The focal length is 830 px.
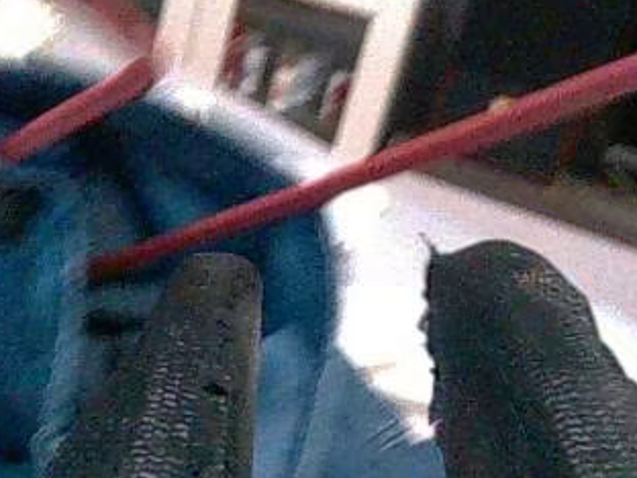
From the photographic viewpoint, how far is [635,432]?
64 millimetres

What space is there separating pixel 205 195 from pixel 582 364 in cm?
21.4

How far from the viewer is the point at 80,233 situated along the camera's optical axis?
0.828 ft

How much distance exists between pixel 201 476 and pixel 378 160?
7.00 inches

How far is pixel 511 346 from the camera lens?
0.075 meters

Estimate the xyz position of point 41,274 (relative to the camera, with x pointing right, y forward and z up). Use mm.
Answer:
(-88, 260, -11)

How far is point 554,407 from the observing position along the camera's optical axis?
68 mm

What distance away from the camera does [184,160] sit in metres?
0.270

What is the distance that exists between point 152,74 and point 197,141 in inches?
1.76

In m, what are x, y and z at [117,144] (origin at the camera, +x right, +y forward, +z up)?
(-0.066, 0.267, 0.031)

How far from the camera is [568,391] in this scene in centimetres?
6.8

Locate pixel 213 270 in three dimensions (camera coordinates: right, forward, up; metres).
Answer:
(-0.011, 0.090, -0.003)

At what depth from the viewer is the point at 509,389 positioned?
0.073 metres

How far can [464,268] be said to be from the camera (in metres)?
0.090

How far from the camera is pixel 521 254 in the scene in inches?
3.55
